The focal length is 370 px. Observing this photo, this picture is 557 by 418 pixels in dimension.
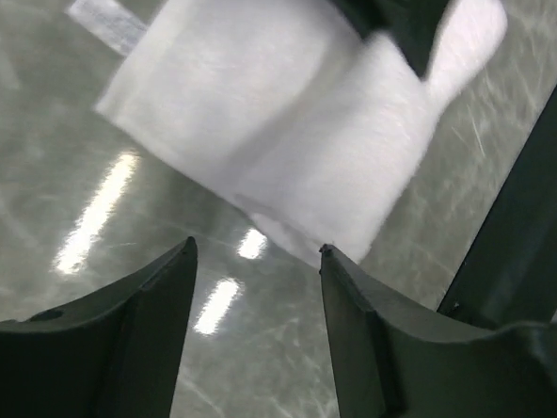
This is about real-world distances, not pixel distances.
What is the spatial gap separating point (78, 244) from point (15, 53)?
12.7cm

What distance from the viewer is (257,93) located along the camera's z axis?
0.886ft

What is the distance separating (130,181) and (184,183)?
0.04m

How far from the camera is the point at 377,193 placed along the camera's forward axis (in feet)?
0.72

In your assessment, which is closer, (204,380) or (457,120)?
(204,380)

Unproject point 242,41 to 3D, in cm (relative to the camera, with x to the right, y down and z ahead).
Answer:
(-2.6, -12.1, 26.4)

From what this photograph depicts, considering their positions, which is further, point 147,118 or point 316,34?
point 316,34

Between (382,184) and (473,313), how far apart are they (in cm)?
20.0

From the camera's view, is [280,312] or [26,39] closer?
[26,39]

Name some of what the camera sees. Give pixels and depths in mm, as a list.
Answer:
- towel (284,140): 243 mm

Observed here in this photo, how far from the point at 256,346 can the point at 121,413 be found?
8.60 inches

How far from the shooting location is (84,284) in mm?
249

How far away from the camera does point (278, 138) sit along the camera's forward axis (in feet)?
0.90

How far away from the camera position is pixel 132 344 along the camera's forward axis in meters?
0.08

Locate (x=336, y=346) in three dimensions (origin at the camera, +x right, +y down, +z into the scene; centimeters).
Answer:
(1.8, 4.4, 11.7)

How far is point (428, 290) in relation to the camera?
32.7 centimetres

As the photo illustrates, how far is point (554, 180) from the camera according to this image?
35.1 centimetres

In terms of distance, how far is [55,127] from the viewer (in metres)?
0.24
